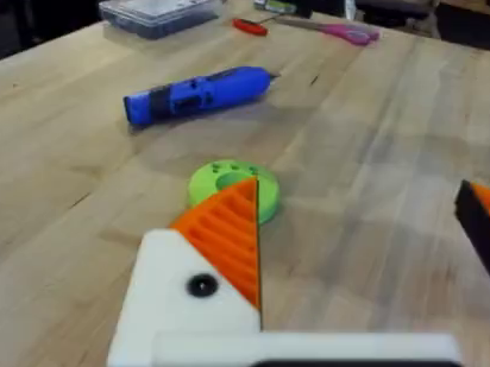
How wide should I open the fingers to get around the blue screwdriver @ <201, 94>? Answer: Maybe 4.3 centimetres.
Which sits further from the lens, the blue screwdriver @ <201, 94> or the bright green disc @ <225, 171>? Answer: It's the blue screwdriver.
